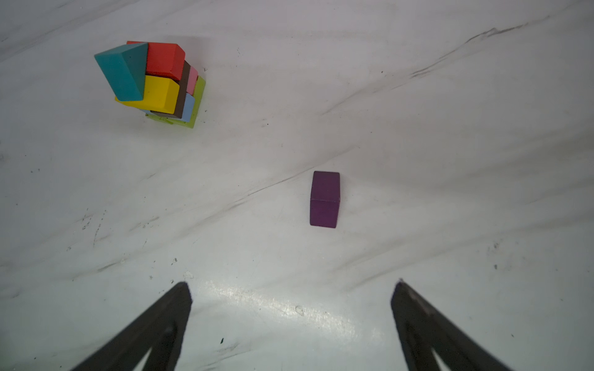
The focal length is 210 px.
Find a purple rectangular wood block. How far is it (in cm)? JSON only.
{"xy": [324, 200], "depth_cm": 20.5}
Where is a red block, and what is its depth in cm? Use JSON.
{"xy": [165, 57], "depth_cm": 21.4}
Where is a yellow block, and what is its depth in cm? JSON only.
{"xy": [161, 89], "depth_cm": 21.2}
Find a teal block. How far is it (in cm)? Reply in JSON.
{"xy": [122, 62], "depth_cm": 19.5}
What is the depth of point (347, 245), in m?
0.23
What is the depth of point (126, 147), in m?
0.28
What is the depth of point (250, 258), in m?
0.24
